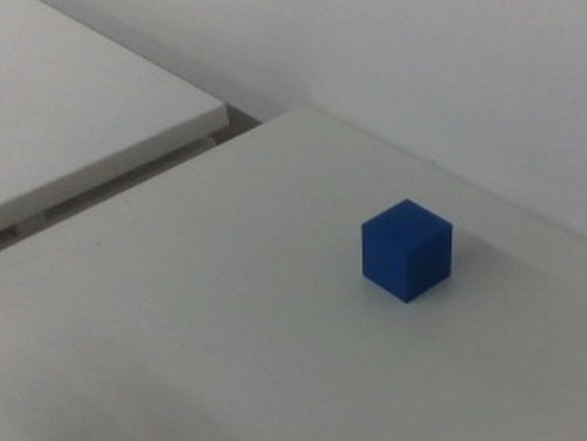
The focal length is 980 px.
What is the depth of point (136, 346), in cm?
73.6
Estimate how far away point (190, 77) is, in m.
1.13
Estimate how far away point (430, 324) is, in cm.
75.0
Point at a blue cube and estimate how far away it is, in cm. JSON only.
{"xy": [409, 236], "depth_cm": 74.1}
